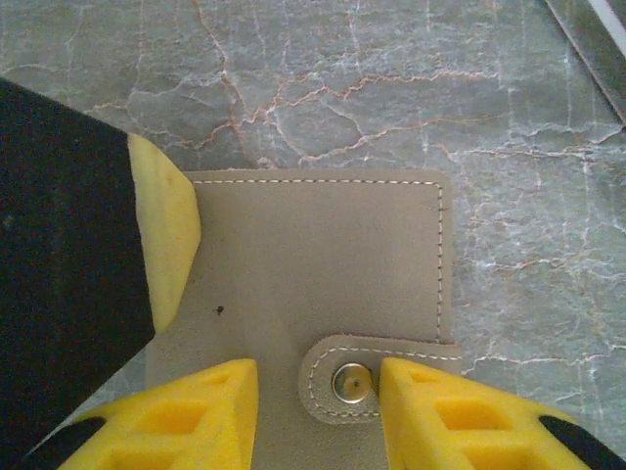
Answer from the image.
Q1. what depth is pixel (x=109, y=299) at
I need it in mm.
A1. ~61 millimeters

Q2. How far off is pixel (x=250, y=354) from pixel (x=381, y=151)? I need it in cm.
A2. ~6.5 centimeters

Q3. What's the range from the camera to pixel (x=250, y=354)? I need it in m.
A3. ~0.099 meters

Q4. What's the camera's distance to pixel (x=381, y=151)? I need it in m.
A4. ~0.107 meters

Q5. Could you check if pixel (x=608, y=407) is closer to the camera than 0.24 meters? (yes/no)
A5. yes

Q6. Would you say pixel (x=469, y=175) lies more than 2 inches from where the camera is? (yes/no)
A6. yes

